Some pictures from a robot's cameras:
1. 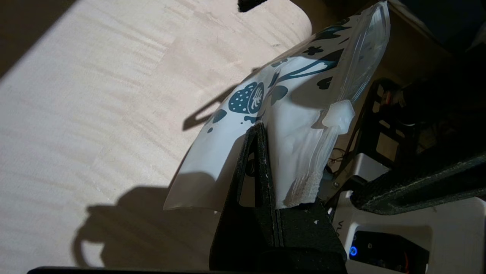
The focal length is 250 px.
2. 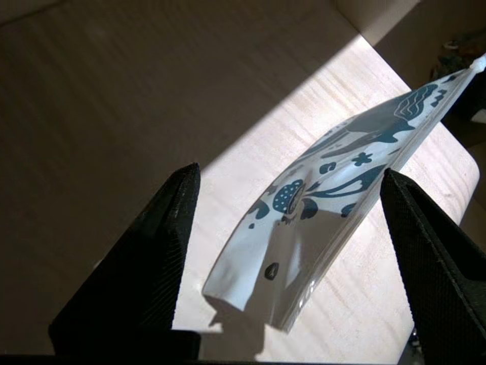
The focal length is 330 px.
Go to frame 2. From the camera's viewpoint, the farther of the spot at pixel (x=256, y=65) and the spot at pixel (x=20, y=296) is the spot at pixel (x=256, y=65).
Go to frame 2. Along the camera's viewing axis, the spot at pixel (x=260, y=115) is 25 cm out.
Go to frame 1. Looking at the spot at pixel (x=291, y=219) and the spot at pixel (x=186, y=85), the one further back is the spot at pixel (x=186, y=85).
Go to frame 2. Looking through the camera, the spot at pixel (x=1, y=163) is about 18 cm away.
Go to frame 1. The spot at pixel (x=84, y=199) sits 17 cm from the camera.
